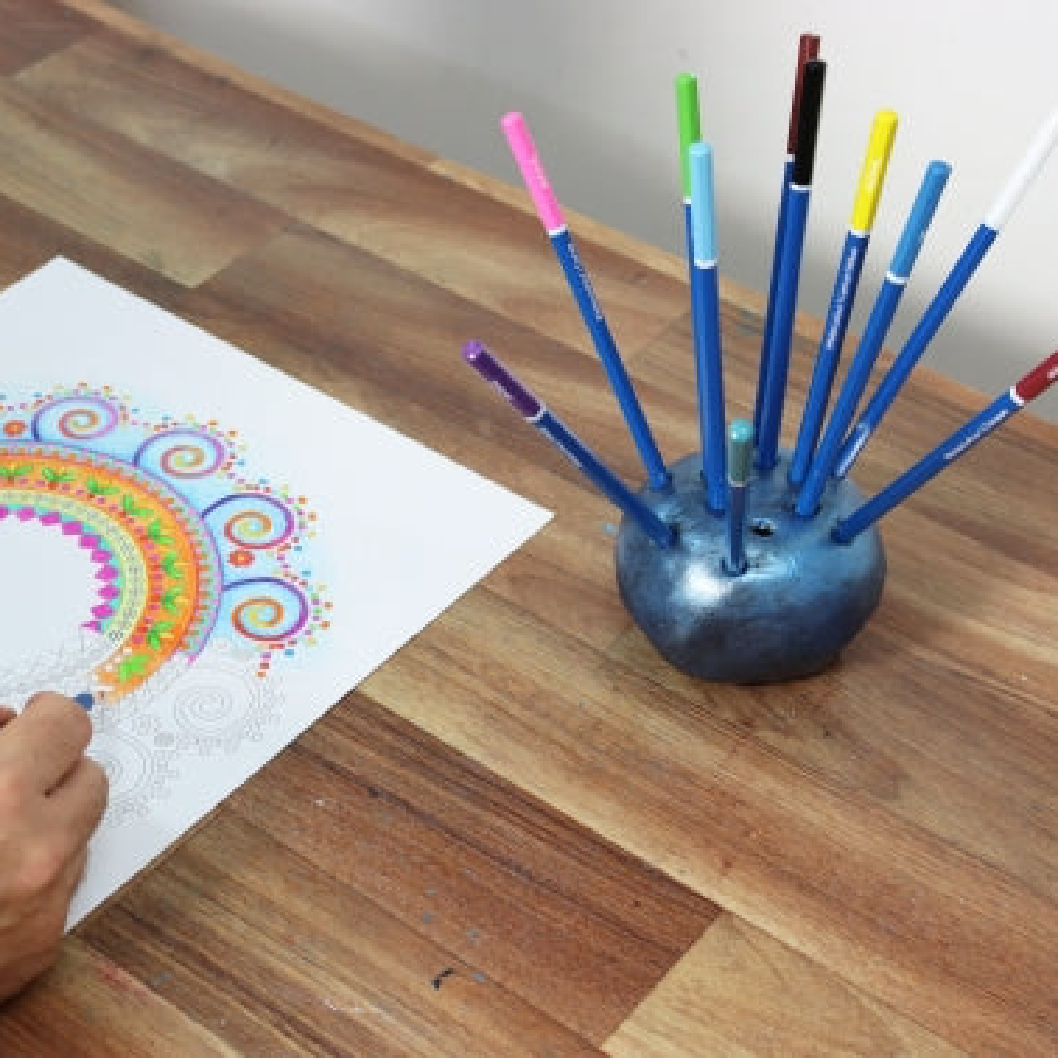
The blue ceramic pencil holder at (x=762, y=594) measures nine centimetres across.
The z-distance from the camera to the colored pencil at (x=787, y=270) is one hundred six centimetres.
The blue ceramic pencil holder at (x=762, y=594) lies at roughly one hundred six centimetres from the camera.
